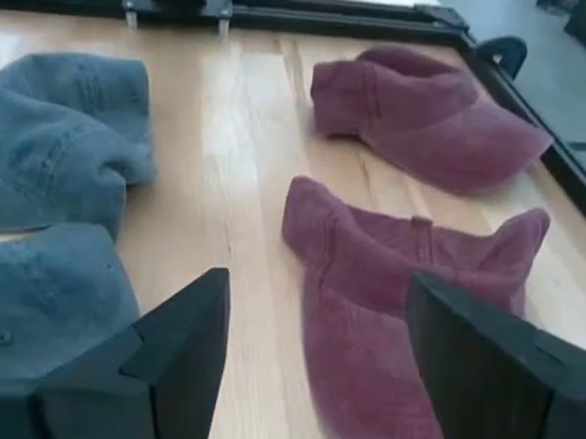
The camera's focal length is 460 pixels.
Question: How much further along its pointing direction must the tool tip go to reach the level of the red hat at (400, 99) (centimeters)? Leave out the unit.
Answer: 33.1

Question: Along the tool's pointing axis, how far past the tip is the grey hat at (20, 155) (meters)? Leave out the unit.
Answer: 0.198

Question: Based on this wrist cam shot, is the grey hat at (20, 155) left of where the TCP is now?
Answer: Yes

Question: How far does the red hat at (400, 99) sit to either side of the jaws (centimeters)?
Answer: 10.3 to the right

